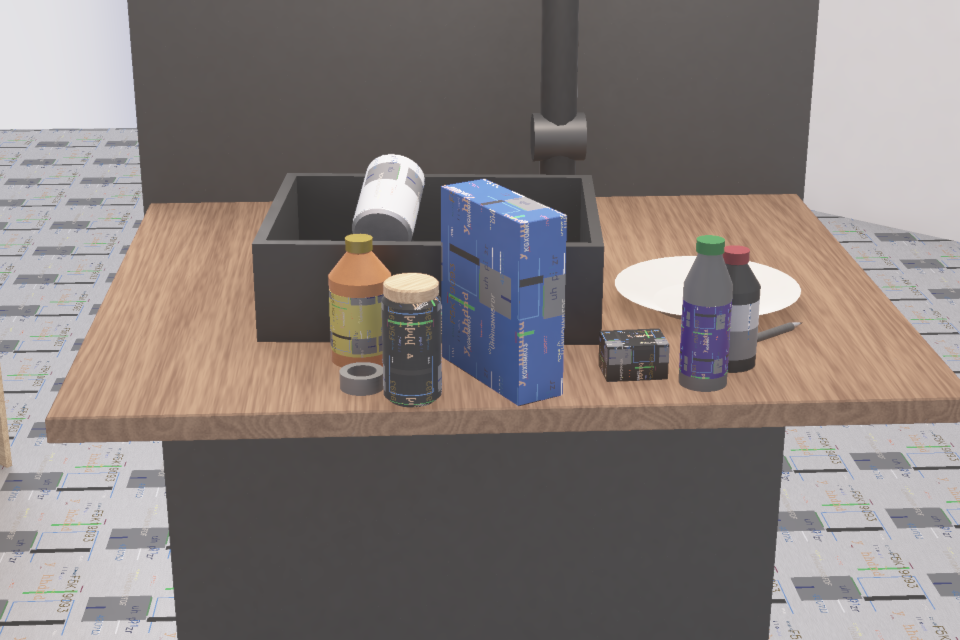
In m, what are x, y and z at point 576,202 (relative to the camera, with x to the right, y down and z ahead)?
(0.127, -0.154, 2.036)

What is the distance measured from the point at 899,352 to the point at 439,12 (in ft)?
2.84

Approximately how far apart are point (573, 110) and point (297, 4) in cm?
42.8

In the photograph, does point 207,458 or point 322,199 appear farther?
point 207,458

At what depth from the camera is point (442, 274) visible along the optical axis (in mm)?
1724

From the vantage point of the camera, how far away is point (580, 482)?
2.54 m

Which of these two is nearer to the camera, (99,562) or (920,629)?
(920,629)

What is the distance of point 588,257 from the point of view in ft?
5.78

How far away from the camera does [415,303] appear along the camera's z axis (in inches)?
62.59

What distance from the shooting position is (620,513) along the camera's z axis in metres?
2.56

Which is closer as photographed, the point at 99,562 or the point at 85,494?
the point at 99,562

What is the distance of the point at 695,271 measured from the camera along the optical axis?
164.0 cm

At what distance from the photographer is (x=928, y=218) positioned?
4954 mm

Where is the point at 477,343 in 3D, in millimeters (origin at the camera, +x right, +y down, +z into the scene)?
(-3, 26, 1685)

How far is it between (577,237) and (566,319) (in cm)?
28.7

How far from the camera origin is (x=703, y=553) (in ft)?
8.53

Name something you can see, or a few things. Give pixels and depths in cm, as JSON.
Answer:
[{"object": "jar", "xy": [411, 340], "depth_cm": 159.9}, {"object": "can", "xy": [389, 199], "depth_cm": 186.6}]

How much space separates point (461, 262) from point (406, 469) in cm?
88.9
